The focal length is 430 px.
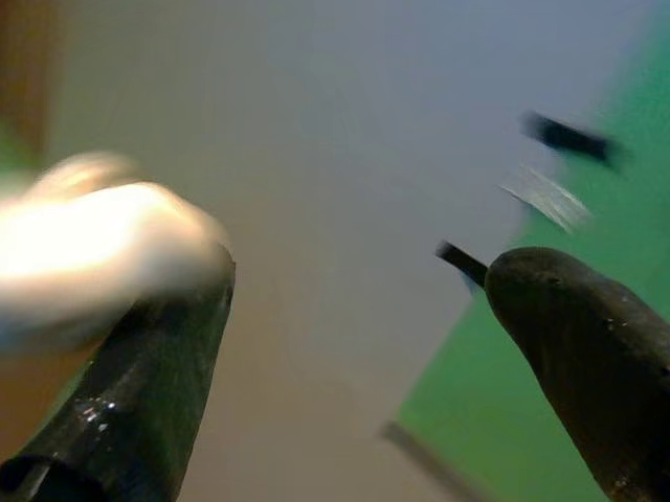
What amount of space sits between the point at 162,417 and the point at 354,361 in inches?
15.28

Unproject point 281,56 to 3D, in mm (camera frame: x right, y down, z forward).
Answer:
(-55, -195, 437)

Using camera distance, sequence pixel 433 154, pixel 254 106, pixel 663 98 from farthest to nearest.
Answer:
pixel 254 106 → pixel 433 154 → pixel 663 98

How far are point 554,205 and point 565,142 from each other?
4.6 centimetres

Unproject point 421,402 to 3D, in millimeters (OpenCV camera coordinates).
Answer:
(83, 149, 402)

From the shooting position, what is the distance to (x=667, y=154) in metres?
0.28

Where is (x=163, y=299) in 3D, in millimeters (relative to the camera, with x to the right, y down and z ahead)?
(-29, 9, 72)

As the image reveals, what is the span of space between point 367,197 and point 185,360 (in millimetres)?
343

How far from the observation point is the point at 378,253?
1.324ft

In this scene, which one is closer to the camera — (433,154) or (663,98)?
(663,98)

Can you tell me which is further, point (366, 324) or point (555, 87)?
point (366, 324)

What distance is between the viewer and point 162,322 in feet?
0.22

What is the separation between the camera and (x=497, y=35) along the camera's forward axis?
324 millimetres

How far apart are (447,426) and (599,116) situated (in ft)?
0.94

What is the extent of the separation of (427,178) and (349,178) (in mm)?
80

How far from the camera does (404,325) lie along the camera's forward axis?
0.40m

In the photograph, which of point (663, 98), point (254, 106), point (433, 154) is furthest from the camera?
point (254, 106)

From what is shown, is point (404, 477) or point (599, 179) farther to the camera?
point (404, 477)

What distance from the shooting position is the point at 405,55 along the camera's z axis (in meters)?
0.37

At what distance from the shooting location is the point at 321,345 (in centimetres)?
45.8

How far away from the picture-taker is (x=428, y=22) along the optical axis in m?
0.35

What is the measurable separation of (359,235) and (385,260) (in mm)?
36

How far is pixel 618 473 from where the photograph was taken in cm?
6.4
